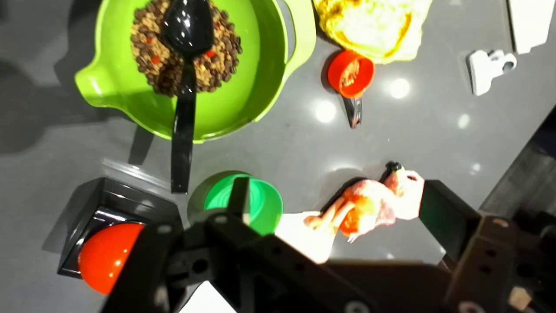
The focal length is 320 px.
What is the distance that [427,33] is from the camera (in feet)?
1.756

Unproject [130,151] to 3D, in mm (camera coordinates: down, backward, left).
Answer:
(-6, -403, 186)

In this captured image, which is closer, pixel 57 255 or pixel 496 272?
pixel 496 272

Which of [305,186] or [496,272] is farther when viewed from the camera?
[305,186]

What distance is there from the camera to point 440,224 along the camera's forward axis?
0.143 metres

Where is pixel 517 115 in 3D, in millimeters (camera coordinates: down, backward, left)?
(-94, -731, -547)

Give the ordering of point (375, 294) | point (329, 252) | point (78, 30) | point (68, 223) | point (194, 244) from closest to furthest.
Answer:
point (375, 294), point (194, 244), point (78, 30), point (68, 223), point (329, 252)

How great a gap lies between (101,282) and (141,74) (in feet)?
0.743

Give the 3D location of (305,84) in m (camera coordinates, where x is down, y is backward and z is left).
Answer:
(-0.107, -0.472, -0.040)

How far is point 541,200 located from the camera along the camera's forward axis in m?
2.247

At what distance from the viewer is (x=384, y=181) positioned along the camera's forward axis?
61.8 centimetres

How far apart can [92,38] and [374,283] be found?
0.382 m

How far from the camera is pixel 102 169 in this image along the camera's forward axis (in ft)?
1.300

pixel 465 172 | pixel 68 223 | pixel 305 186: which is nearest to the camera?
pixel 68 223

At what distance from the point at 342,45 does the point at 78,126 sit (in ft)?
1.158

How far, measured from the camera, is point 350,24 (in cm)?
42.8

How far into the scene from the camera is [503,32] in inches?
24.09

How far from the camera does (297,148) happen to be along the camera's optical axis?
0.503m

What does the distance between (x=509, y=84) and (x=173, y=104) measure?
693 millimetres

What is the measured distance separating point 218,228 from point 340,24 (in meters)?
0.385

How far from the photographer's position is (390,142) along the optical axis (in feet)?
1.937

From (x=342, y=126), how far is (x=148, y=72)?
1.008ft

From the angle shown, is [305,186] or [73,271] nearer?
[73,271]
